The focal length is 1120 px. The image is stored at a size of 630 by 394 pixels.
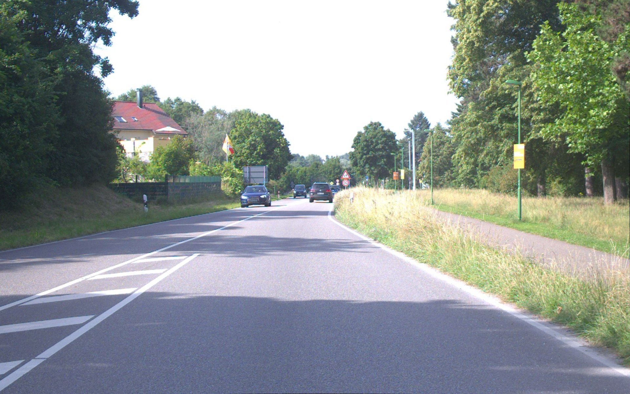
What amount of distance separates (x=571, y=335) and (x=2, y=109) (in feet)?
75.6

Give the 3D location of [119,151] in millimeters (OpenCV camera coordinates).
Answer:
(-9271, -1970, 53800)

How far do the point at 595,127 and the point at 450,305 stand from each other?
2809 centimetres

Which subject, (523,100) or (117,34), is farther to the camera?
(523,100)

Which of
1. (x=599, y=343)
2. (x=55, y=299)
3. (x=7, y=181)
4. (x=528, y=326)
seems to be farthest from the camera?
(x=7, y=181)

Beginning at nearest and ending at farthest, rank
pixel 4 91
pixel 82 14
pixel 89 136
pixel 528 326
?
1. pixel 528 326
2. pixel 4 91
3. pixel 82 14
4. pixel 89 136

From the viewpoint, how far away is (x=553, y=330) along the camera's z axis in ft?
38.7

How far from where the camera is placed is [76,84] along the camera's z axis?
1868 inches

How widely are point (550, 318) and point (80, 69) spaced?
113 feet

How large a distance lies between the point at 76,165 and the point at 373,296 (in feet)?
121

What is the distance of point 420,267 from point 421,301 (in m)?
5.96

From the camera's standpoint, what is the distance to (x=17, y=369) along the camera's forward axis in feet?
29.7

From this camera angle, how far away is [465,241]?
19.6m

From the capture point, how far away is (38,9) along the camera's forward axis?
144ft

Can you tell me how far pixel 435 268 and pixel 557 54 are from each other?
77.4ft

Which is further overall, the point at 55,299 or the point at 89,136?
the point at 89,136

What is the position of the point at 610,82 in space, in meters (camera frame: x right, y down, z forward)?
(10.33, -3.81, 39.04)

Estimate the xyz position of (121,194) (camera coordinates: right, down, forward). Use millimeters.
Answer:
(-9526, 96, 55840)

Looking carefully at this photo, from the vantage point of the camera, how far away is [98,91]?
45.5 metres

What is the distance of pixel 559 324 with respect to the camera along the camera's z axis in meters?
12.2

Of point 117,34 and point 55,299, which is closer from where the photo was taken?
point 55,299

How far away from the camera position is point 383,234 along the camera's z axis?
29130mm

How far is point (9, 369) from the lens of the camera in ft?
29.7
